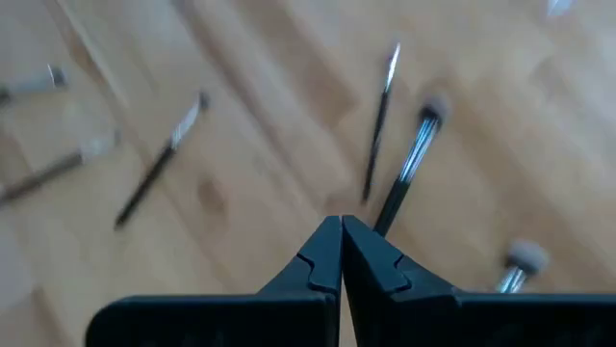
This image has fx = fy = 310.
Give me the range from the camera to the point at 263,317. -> 3.5cm.
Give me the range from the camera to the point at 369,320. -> 7.2cm.
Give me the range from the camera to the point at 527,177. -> 25.7cm.
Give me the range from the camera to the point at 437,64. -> 27.6cm.
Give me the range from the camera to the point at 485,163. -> 26.0cm.
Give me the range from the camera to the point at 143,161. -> 26.6cm.
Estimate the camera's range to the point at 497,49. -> 27.7cm.
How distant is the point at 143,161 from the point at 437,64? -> 26.9cm.
